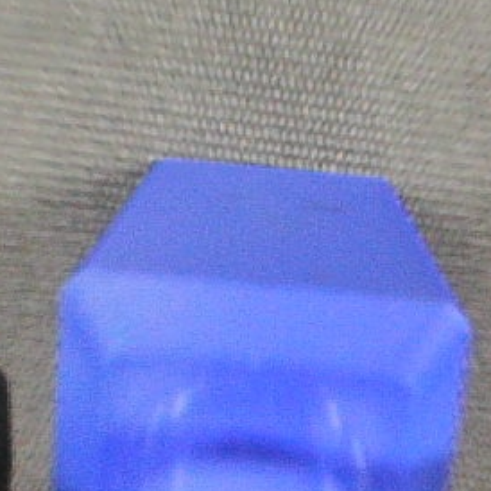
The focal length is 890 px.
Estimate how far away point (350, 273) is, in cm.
10.9
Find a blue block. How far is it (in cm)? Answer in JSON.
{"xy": [266, 332], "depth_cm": 9.7}
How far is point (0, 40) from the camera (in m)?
0.159
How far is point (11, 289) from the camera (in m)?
0.170
